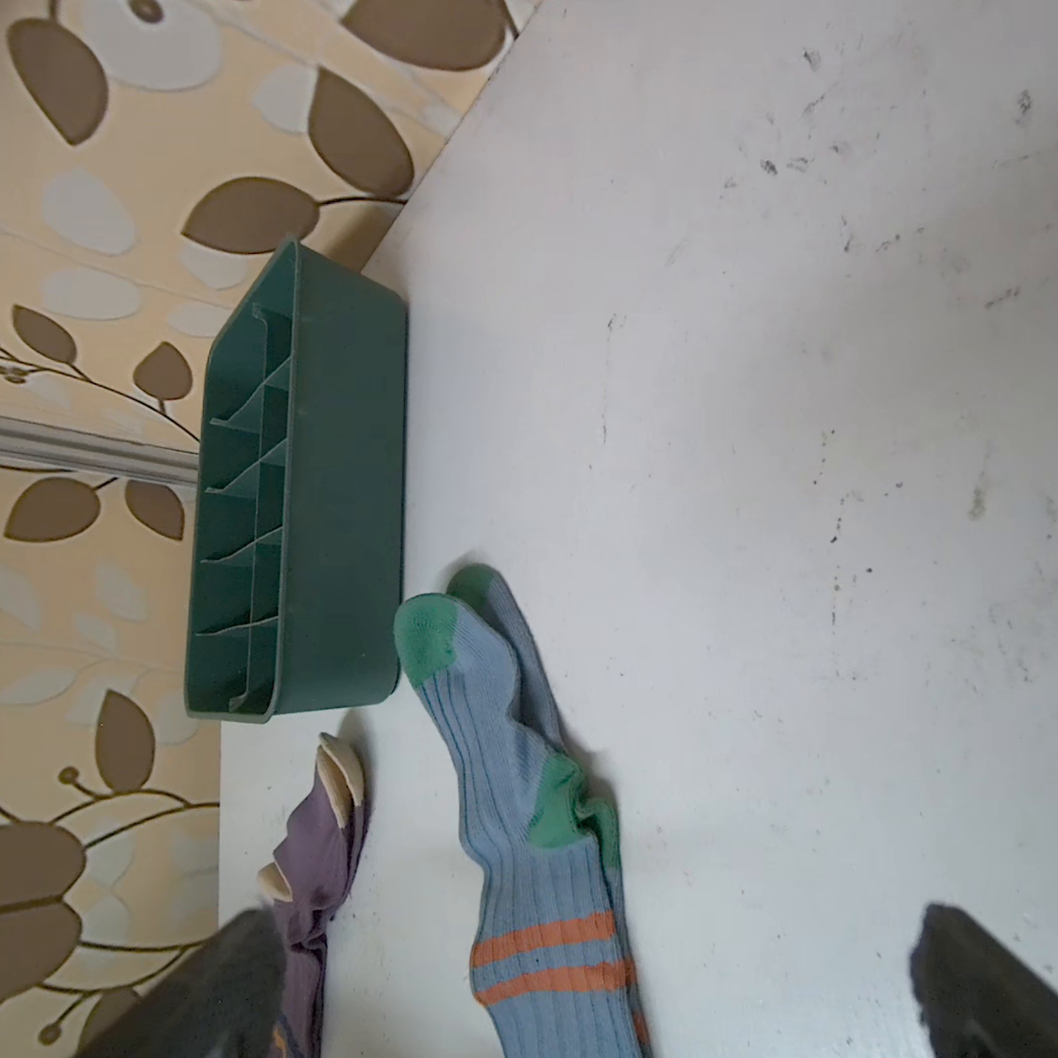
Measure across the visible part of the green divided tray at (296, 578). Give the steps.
Real size ≈ 28.2 cm
Opposite edges: (288, 712), (317, 253)
Size in the image = √((317 − 288)² + (712 − 253)²) = 460 px
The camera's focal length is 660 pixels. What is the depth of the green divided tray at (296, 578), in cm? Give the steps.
Depth = focal length × real size / size in the image = 660 × 28.2 / 460 = 40.5 cm
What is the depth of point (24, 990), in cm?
64.6
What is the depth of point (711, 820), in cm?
25.9
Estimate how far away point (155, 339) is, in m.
0.664
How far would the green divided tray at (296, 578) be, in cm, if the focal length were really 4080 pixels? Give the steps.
Depth = focal length × real size / size in the image = 4080 × 28.2 / 460 = 250.1 cm
